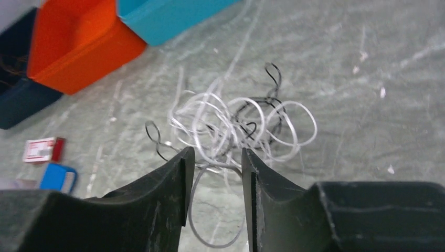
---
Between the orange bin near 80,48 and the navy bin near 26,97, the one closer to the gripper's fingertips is the orange bin.
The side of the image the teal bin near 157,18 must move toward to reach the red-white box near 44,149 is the left.
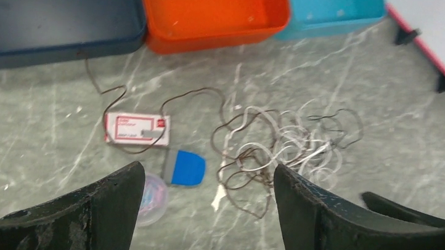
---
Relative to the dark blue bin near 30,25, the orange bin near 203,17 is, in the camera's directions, 19 cm right, 4 cm up and 7 cm forward.
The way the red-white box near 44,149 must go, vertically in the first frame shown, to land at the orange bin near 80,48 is up.
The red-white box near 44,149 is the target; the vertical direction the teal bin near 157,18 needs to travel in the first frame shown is down.
